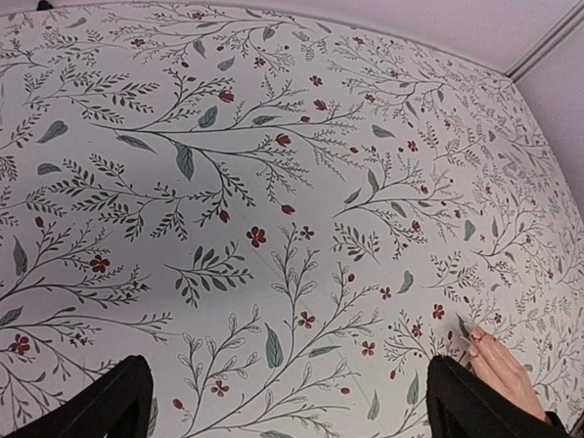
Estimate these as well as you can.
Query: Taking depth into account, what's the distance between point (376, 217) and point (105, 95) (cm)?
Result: About 29.3 cm.
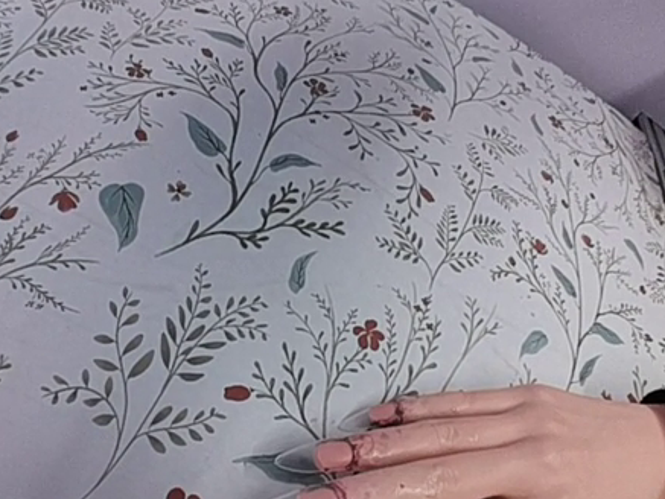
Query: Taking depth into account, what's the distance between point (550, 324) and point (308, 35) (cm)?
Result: About 24.2 cm.
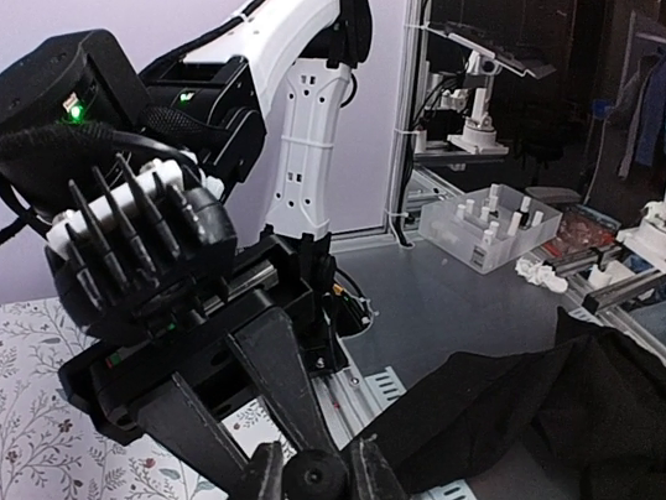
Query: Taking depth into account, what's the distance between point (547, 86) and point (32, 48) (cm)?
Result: About 383.7 cm.
